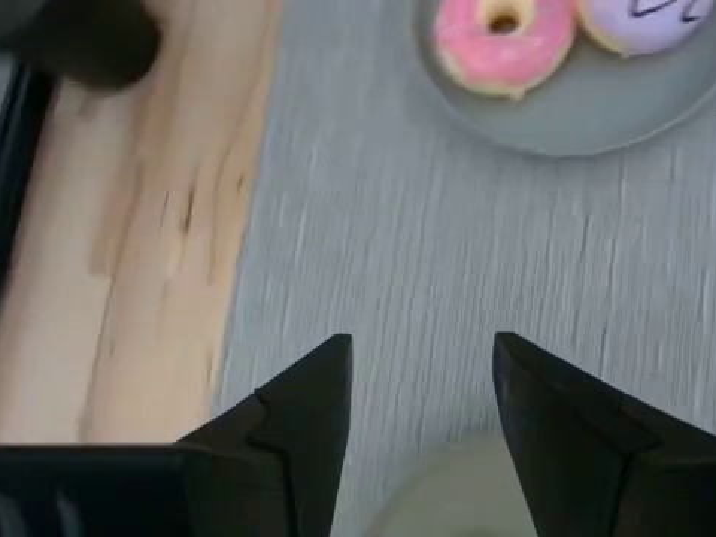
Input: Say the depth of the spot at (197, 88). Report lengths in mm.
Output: roughly 367 millimetres
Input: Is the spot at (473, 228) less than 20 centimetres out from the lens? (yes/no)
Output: no
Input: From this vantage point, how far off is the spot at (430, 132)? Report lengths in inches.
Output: roughly 12.4 inches
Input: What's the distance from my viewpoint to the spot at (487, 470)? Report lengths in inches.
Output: roughly 10.4 inches
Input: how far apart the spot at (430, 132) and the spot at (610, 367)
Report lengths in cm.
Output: roughly 18.1 centimetres
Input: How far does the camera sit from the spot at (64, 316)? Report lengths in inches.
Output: roughly 14.4 inches
